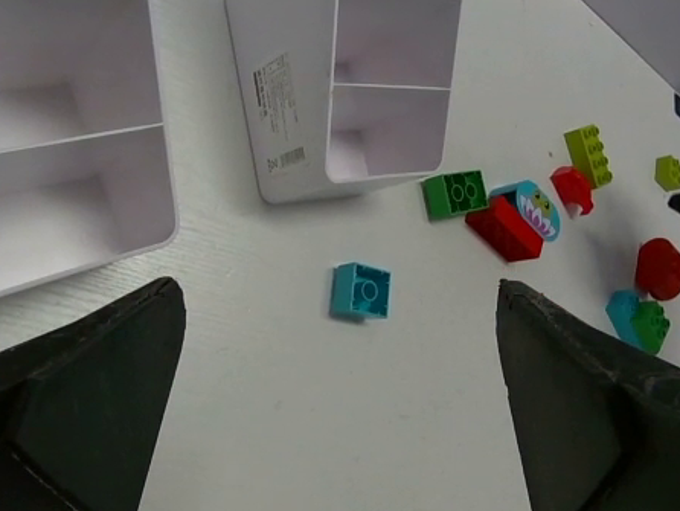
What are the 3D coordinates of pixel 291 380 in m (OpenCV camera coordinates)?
(-0.029, 0.077, 0.374)

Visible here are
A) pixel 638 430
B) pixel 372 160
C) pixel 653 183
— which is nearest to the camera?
pixel 638 430

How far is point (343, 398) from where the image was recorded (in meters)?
0.395

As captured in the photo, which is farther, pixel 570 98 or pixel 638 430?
pixel 570 98

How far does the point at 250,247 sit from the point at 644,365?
29.8 centimetres

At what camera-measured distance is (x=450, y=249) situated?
0.475m

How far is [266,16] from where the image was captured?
13.40 inches

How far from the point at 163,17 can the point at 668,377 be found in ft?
1.139

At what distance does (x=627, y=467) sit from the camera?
2.96 inches

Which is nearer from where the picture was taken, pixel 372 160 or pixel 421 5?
pixel 421 5

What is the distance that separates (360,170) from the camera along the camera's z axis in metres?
0.425

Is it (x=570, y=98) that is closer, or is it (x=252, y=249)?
(x=252, y=249)

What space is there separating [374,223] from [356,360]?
98mm

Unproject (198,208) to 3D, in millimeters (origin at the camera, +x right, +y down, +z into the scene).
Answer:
(-82, -28, 352)

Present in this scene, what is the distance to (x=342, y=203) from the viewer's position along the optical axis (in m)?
0.415

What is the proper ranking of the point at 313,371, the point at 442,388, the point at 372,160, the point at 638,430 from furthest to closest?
the point at 442,388
the point at 372,160
the point at 313,371
the point at 638,430

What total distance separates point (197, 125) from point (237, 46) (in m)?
0.060

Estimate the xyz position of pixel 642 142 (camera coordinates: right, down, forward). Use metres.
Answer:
(0.368, -0.137, 0.706)

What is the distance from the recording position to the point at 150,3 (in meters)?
0.229

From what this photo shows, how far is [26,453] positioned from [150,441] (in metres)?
0.049

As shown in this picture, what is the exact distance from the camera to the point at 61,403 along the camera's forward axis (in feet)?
0.303

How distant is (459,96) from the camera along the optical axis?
1.663ft

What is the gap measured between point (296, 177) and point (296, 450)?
0.542 feet
